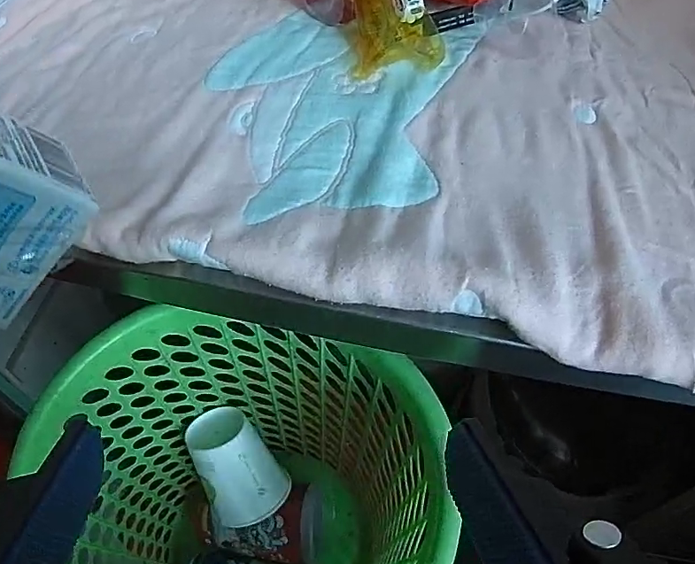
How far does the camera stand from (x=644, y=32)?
44.3cm

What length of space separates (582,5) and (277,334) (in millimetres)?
403

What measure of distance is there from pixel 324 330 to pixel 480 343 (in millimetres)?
82

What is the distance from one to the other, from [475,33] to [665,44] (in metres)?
0.202

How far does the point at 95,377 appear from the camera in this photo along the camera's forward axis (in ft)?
1.096

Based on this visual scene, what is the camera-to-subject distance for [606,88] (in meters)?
0.382

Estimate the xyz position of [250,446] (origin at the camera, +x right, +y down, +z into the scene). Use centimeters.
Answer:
(-7.5, 13.1, 41.5)

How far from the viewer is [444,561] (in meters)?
0.253

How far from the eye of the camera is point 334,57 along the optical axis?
409mm

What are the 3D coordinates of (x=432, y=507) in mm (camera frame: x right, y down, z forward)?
(49, 122, 279)

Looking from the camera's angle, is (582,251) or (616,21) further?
(616,21)

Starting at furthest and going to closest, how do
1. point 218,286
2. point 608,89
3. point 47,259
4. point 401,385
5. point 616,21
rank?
point 616,21 → point 608,89 → point 401,385 → point 218,286 → point 47,259

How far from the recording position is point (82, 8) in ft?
1.648

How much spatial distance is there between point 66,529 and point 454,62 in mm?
410

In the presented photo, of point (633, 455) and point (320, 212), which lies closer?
point (320, 212)

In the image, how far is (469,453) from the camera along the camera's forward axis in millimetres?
102

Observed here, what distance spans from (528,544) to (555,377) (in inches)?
8.27

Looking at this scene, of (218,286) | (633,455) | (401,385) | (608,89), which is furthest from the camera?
(633,455)

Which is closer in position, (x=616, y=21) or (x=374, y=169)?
(x=374, y=169)

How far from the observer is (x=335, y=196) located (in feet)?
1.029

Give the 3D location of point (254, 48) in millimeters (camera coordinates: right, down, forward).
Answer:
(-73, -195, 421)

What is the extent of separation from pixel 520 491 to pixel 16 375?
77.3cm

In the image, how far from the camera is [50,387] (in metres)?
0.313
